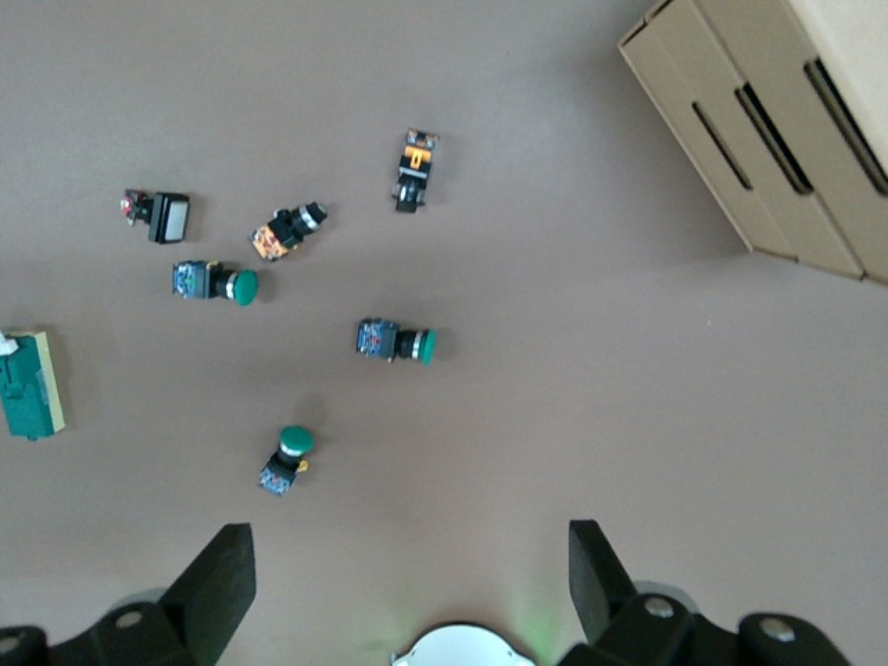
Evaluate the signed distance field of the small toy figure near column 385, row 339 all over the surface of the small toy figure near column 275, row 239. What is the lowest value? ~10.0 cm
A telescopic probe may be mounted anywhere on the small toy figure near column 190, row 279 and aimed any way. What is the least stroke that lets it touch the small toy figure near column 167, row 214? ~2.1 cm
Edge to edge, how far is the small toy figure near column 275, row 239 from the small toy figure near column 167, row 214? ~7.3 cm
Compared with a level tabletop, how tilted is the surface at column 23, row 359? ~73 deg
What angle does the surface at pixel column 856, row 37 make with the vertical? ~89 deg
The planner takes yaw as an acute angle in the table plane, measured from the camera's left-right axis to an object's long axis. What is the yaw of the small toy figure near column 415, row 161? ~73 deg
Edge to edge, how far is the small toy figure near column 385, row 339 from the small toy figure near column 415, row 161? ~11.2 cm
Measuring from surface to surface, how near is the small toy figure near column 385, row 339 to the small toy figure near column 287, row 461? ~12.0 cm
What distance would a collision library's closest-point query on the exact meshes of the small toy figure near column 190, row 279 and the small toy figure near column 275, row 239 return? ~2.4 cm
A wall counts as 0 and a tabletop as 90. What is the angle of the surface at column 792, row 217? ~1 deg
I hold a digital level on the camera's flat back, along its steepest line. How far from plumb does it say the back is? ~73 deg
